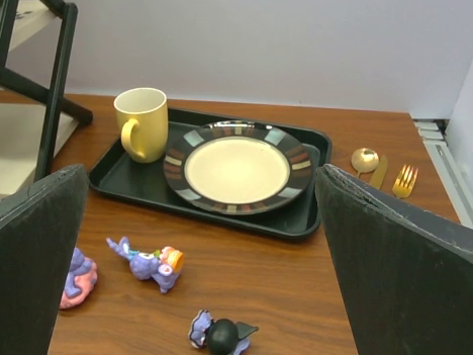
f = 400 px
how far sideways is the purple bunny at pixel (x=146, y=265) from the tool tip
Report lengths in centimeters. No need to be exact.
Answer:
For the fingers to line up with the purple bunny at pixel (x=146, y=265), the hand should shift 6 cm left.
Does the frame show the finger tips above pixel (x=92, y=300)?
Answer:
Yes.
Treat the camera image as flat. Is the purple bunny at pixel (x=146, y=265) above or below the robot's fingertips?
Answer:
In the camera image, the purple bunny at pixel (x=146, y=265) is below the robot's fingertips.
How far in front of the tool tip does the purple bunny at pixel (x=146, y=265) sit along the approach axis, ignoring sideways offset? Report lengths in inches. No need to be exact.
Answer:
The remaining forward travel before the fingers are even with the purple bunny at pixel (x=146, y=265) is 3 in.
